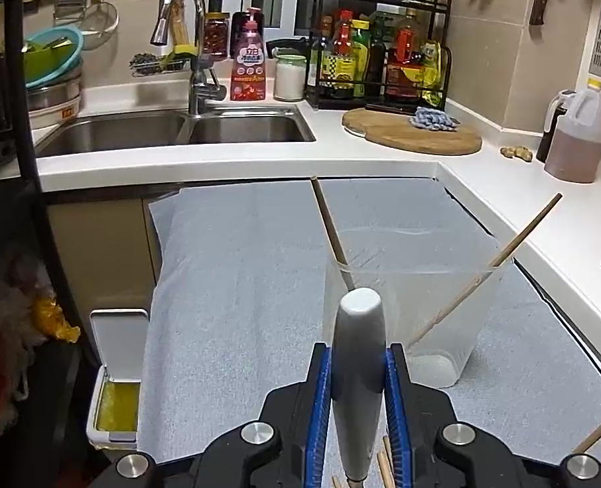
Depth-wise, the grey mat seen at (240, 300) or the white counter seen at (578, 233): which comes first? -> the grey mat
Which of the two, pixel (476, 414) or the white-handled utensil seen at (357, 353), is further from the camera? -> pixel (476, 414)
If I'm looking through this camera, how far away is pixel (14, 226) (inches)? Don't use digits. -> twenty-three inches
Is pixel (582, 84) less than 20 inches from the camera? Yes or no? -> no
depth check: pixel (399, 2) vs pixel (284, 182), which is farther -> pixel (399, 2)
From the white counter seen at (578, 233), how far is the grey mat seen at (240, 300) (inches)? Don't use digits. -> twenty-one inches
